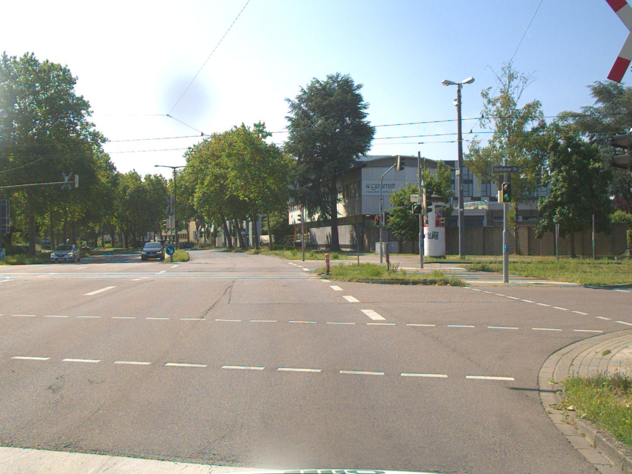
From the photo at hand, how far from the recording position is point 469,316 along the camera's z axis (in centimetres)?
1214

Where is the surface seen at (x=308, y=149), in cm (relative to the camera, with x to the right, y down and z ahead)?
(-84, -950, 7262)

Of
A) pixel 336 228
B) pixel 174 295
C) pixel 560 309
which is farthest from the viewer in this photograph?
pixel 336 228

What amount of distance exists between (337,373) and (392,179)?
200 ft

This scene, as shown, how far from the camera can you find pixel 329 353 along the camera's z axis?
842cm

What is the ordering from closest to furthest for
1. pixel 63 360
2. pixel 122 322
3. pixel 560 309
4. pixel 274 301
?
pixel 63 360 → pixel 122 322 → pixel 560 309 → pixel 274 301

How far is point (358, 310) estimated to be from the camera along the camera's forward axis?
43.0 feet

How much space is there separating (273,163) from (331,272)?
38218 millimetres

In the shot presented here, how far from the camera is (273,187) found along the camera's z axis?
66631 mm

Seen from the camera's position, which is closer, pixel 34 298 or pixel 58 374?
pixel 58 374

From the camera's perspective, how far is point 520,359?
7997 millimetres

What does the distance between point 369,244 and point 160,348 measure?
58.0 metres

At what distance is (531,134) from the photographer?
48.5 meters

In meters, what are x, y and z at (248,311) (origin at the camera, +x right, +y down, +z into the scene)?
(-1.39, 1.46, 13.11)

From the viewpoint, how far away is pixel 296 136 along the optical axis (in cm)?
6732

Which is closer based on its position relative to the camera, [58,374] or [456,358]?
[58,374]

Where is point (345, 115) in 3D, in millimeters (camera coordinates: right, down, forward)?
(3003, -11959, 66126)

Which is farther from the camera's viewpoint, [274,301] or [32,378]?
[274,301]

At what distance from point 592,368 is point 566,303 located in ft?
24.3

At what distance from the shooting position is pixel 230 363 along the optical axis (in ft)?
25.6

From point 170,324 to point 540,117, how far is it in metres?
43.0

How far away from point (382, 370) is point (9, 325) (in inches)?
276

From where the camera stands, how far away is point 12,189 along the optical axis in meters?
54.4
